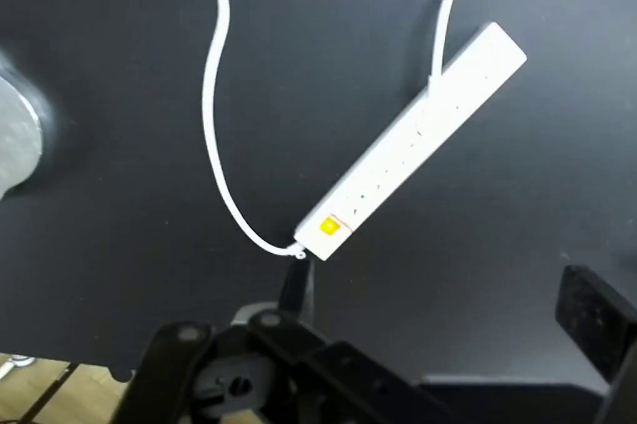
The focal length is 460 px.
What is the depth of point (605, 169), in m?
0.553
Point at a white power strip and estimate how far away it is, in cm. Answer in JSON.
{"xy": [487, 61], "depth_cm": 47.6}
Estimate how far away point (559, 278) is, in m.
0.615
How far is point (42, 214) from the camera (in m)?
0.588
